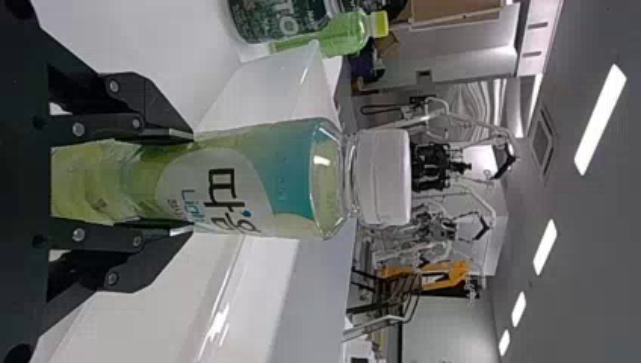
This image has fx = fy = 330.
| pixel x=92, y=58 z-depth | 19.9 centimeters. |
